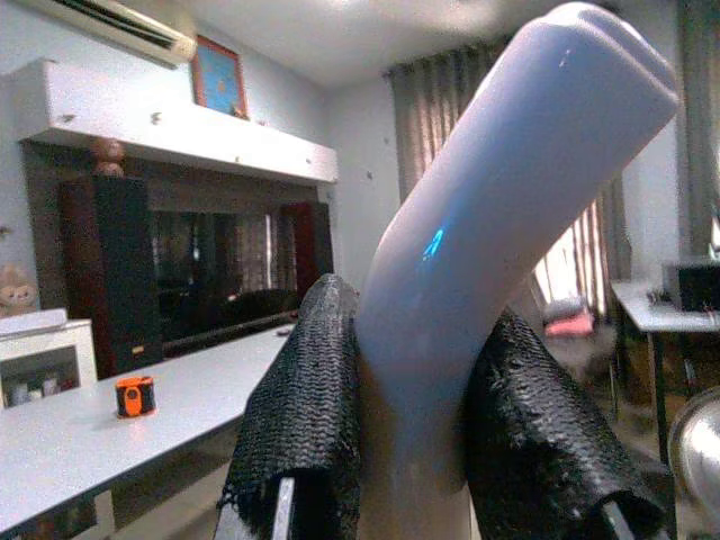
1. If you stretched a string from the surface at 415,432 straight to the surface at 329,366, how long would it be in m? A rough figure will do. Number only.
0.02
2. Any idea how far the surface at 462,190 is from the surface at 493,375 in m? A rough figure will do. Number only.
0.03
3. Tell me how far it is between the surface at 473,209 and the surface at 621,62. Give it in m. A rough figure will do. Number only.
0.03
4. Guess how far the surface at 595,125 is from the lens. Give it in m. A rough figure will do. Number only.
0.06
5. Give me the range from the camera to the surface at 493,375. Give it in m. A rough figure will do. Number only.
0.07
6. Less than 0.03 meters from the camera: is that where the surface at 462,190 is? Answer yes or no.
no
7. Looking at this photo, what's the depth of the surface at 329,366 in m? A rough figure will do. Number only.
0.07
